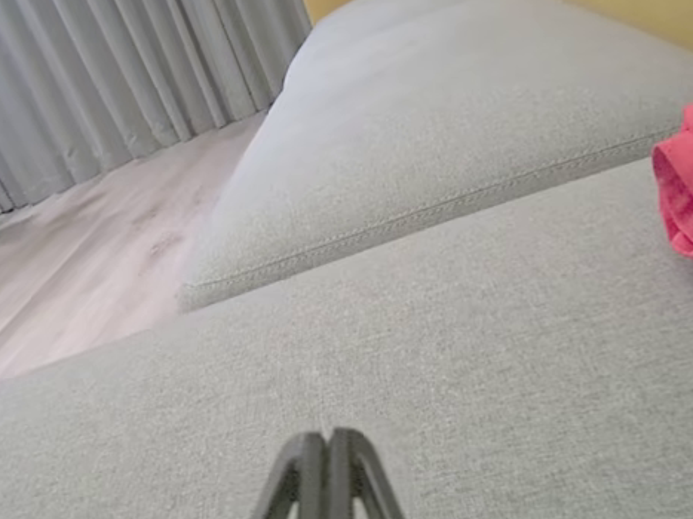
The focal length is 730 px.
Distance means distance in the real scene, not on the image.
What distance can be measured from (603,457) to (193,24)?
144.09 inches

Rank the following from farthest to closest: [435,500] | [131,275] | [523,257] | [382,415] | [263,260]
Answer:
[131,275]
[263,260]
[523,257]
[382,415]
[435,500]

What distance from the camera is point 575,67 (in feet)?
2.484

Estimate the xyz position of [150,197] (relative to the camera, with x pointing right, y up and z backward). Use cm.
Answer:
(-74.4, 22.8, -283.0)

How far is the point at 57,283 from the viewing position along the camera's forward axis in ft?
7.231

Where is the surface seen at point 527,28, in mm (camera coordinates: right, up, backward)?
(229, 288, -1005)

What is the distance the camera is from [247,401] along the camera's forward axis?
322 millimetres

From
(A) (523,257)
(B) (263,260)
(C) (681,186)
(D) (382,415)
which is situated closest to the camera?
(D) (382,415)

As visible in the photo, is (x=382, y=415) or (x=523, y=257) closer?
(x=382, y=415)

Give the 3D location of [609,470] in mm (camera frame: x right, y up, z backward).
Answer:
(79, -63, -215)

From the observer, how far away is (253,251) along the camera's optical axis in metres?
0.671

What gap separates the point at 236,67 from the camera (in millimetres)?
3666

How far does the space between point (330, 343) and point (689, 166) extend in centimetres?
16.4

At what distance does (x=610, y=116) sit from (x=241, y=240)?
1.091ft

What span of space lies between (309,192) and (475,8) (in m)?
0.782

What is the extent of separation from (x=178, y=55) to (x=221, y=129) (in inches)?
15.70

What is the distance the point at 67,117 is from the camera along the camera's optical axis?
3775 millimetres

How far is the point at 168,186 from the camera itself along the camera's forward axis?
9.533 feet

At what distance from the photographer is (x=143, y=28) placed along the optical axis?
3619 mm

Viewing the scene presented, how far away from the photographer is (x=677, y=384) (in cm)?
24.0

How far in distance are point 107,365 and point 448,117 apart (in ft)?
1.391

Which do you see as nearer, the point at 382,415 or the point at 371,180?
the point at 382,415

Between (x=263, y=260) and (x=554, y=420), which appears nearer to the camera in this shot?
(x=554, y=420)
